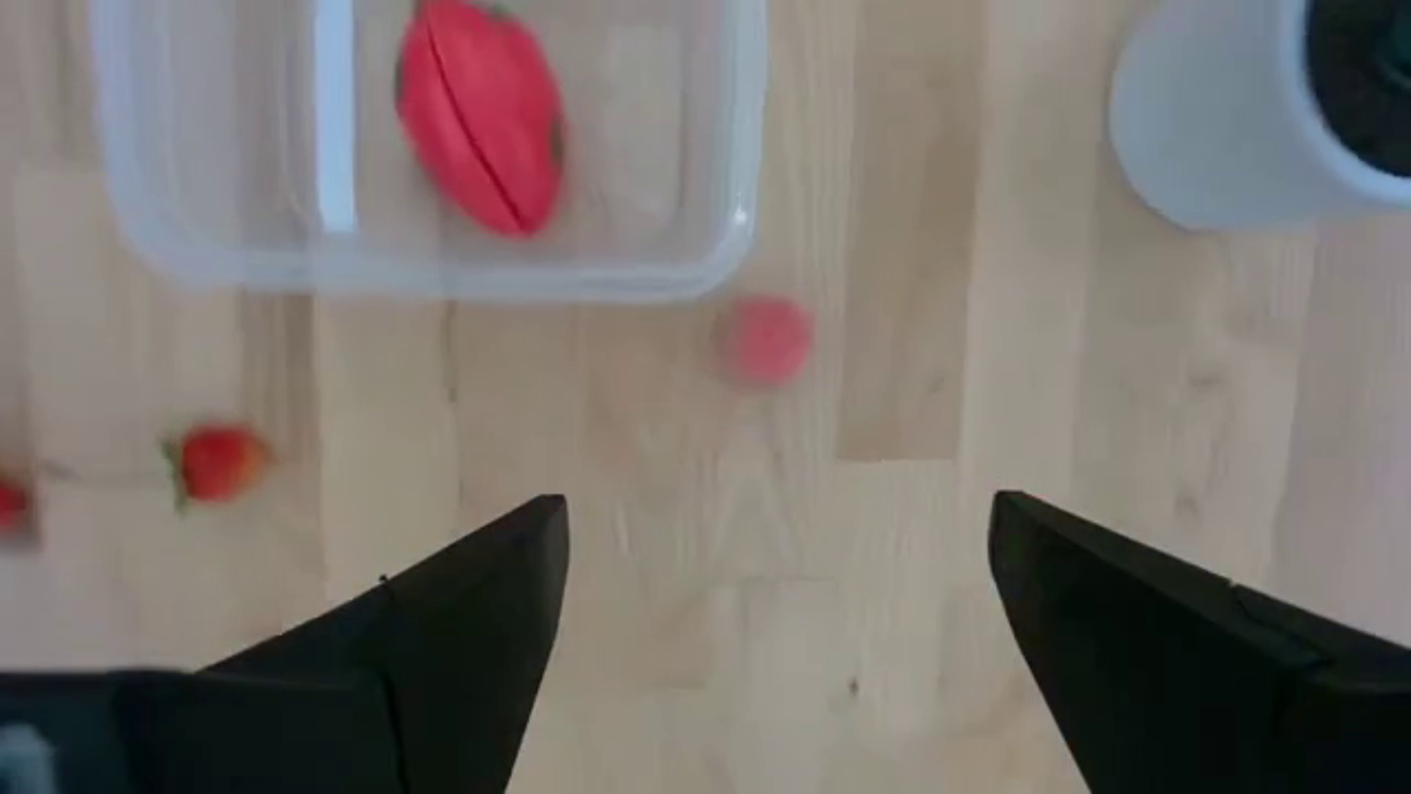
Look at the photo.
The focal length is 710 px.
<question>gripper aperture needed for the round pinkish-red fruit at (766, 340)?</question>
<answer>approximately 32 millimetres</answer>
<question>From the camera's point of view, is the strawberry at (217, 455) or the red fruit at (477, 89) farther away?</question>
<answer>the strawberry</answer>
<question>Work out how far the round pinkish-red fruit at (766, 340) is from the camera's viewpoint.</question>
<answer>approximately 260 millimetres</answer>
